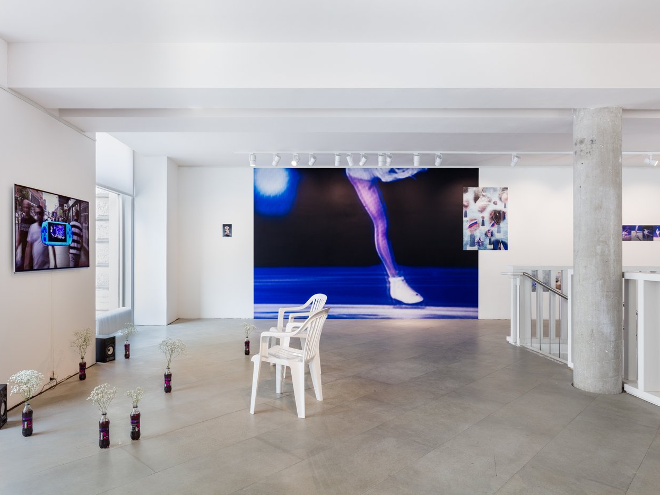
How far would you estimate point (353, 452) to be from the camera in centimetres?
286

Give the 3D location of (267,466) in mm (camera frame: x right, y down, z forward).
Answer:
(-422, 1479, 2668)

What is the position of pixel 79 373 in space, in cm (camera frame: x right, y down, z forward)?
(-303, 152, 475)

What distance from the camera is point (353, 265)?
28.5 ft

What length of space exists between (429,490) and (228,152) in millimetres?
6364

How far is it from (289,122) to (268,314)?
187 inches

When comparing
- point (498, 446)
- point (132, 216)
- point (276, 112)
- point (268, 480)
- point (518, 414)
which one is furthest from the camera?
point (132, 216)

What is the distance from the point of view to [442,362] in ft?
17.4

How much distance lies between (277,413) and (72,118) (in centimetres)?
404

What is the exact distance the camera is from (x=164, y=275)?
782cm

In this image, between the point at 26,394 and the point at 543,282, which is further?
the point at 543,282

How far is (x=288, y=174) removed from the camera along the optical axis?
8.68 meters

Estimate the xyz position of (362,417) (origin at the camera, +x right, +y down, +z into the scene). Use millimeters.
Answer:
(280, 1494, 3478)

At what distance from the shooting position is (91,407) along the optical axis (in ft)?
12.3

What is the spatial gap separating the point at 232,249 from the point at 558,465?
709 centimetres

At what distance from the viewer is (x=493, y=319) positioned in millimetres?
8637

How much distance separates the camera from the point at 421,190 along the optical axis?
28.6ft

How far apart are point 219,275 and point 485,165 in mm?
6187

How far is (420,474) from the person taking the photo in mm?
2584

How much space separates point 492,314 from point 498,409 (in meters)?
5.36

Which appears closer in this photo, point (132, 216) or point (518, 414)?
point (518, 414)

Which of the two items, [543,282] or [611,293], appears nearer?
[611,293]

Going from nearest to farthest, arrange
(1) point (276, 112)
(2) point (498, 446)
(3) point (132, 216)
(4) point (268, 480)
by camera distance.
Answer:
1. (4) point (268, 480)
2. (2) point (498, 446)
3. (1) point (276, 112)
4. (3) point (132, 216)
